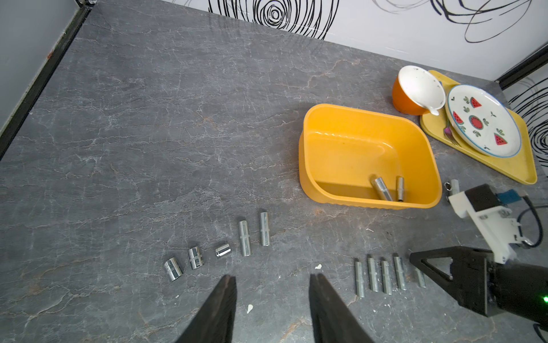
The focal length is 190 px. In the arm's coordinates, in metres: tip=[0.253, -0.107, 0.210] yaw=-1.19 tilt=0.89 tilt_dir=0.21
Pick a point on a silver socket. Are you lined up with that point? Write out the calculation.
Silver socket: at (195, 255)
Where the gripper would land if it went straight down: (242, 267)
Error right in the picture ~ -0.066 m
Error up in the picture ~ 0.016 m
Picture right, in the arm's axes = (cos(yaw), sin(yaw)) = (cos(-1.19), sin(-1.19)) = (0.372, -0.928)
Picture up, in the arm's axes = (-sin(yaw), cos(yaw)) = (0.928, 0.372)
Move = error right * picture right + error up * picture up = -0.066 * (0.372, -0.928) + 0.016 * (0.928, 0.372) = (-0.010, 0.067) m
Target = tip + move = (0.253, -0.107) + (-0.010, 0.067) = (0.243, -0.040) m
Length of the move = sqrt((-0.010)**2 + 0.067**2) = 0.068 m
Lined up (within 0.02 m)? 0.068 >= 0.02, so no
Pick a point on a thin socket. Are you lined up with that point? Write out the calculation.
Thin socket: at (244, 231)
Where the gripper would land if it went straight down: (242, 267)
Error right in the picture ~ 0.000 m
Error up in the picture ~ 0.048 m
Picture right, in the arm's axes = (cos(yaw), sin(yaw)) = (cos(-1.19), sin(-1.19)) = (0.372, -0.928)
Picture up, in the arm's axes = (-sin(yaw), cos(yaw)) = (0.928, 0.372)
Move = error right * picture right + error up * picture up = 0.000 * (0.372, -0.928) + 0.048 * (0.928, 0.372) = (0.045, 0.018) m
Target = tip + move = (0.253, -0.107) + (0.045, 0.018) = (0.298, -0.089) m
Length of the move = sqrt(0.045**2 + 0.018**2) = 0.048 m
Lined up (within 0.02 m)? 0.048 >= 0.02, so no
